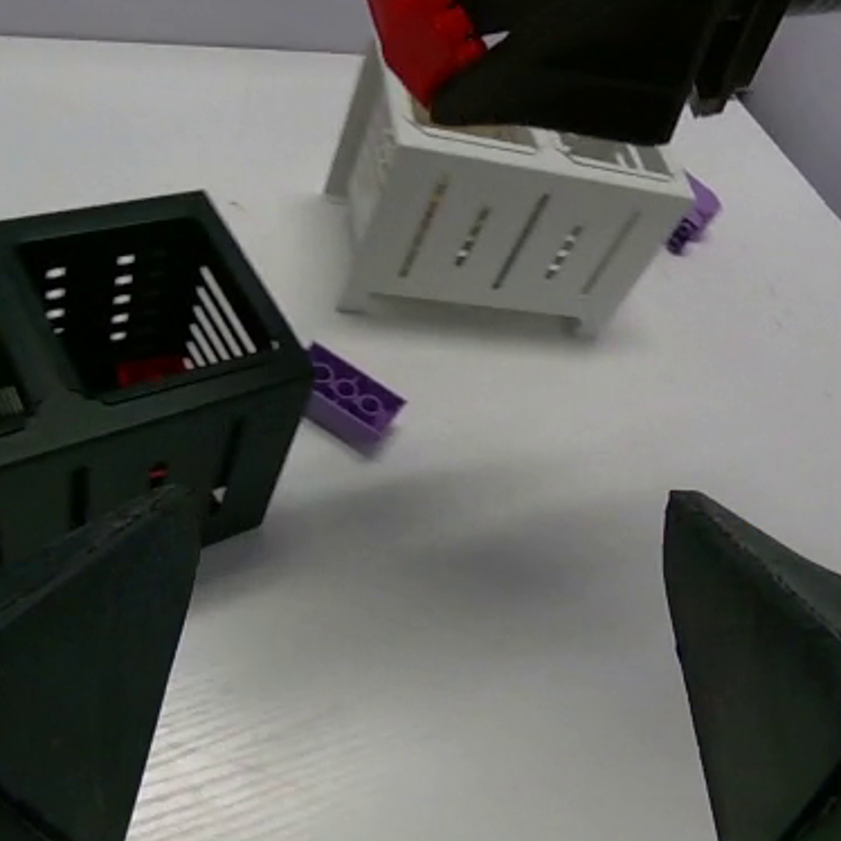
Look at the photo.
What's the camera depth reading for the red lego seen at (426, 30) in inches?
10.3 in
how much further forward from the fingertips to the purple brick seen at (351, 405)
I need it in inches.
9.0 in
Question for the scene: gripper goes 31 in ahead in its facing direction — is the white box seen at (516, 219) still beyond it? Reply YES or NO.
NO
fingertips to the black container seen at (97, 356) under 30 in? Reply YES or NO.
YES
